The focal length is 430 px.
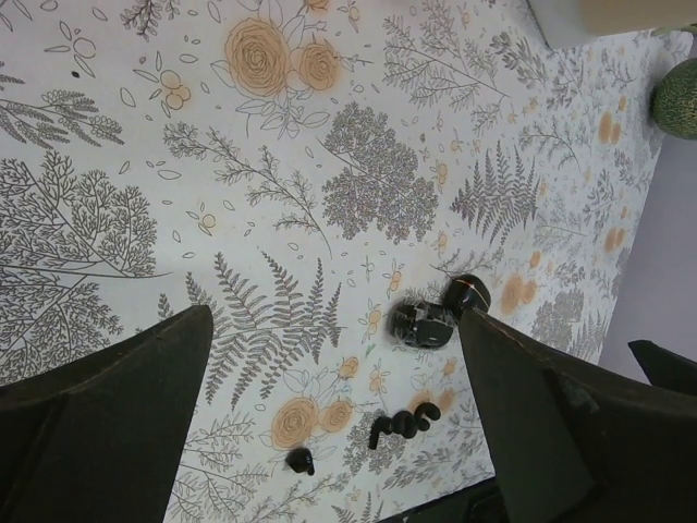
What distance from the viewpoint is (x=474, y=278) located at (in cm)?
38.5

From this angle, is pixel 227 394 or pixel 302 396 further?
pixel 302 396

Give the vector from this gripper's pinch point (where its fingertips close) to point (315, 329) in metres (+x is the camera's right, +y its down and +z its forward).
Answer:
(-0.016, 0.027, 0.149)

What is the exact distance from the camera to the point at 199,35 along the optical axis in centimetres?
21.0

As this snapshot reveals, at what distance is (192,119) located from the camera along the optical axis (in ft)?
0.71

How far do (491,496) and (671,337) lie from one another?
0.42 m

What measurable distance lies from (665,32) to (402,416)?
2.172 feet

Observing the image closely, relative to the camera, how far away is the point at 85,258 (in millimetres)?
199

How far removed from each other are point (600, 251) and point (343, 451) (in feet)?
1.63

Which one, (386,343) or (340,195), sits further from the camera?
(386,343)

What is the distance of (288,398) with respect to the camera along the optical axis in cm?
29.6

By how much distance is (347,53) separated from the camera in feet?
0.88

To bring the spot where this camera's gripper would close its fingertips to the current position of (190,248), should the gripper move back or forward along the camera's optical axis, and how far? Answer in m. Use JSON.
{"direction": "forward", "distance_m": 0.081}

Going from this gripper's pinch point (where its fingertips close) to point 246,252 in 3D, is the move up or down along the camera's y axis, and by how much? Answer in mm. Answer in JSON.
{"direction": "up", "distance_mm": 26}

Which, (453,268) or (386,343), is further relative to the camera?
(453,268)

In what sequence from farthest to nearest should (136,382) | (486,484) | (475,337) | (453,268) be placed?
(486,484), (453,268), (475,337), (136,382)

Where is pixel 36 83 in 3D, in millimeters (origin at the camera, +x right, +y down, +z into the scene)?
(-125, -75, 174)

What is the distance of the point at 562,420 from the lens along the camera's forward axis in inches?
3.24

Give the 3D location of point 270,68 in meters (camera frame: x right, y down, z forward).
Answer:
(-0.039, -0.110, 0.237)

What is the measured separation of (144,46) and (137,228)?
8.5 centimetres

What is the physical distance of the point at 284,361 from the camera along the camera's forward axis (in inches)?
11.33

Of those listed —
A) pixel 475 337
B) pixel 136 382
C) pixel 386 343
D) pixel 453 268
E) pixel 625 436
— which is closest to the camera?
pixel 625 436

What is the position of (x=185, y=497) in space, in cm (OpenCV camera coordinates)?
(-9.5, 14.3, 26.0)

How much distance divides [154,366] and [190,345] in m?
0.03

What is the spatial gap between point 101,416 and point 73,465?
0.01 meters

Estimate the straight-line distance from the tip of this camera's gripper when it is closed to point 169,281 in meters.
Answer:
0.12

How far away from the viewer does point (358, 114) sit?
0.28m
